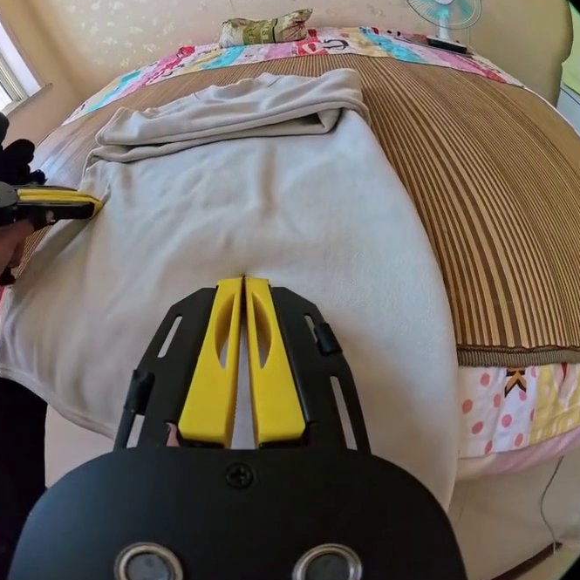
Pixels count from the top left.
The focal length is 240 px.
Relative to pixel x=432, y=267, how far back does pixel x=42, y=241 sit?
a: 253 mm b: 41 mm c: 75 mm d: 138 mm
c
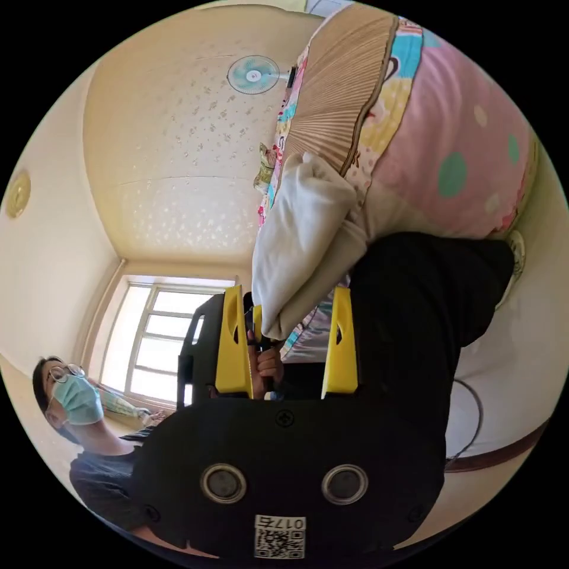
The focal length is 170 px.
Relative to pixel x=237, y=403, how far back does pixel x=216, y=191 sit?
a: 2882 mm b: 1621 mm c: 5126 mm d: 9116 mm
b
